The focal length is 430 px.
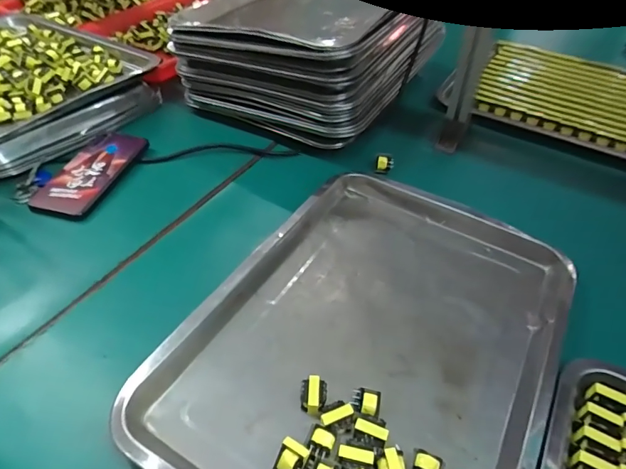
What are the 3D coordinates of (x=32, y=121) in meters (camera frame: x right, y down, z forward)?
(-0.365, -0.148, 0.563)

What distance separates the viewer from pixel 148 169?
574mm

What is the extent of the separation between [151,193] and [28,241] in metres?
0.144

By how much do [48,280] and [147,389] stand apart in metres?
0.210

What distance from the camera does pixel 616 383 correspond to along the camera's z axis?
0.334 m

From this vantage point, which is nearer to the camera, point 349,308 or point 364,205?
point 349,308

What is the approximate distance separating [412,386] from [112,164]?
44.6 cm

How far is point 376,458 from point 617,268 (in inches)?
20.54

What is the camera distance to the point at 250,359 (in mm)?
366

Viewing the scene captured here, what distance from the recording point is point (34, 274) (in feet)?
1.506

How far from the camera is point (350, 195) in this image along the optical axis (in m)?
0.523

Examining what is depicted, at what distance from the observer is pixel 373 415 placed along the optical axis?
32.1 cm

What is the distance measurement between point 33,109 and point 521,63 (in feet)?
2.563

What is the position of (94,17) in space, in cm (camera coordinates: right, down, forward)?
(-44.7, -44.6, 88.4)

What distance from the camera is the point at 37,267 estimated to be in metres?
0.466

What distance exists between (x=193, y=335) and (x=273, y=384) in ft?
0.260

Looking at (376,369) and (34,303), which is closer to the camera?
(376,369)

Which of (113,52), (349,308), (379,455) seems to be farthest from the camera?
(113,52)

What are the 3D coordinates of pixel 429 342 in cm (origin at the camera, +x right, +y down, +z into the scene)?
(10.8, 10.0, 39.2)

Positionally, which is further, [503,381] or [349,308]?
[349,308]

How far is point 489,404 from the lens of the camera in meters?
0.344

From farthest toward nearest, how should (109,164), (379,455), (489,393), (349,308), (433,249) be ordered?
(109,164)
(433,249)
(349,308)
(489,393)
(379,455)

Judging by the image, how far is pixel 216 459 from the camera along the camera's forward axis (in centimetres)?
31.7
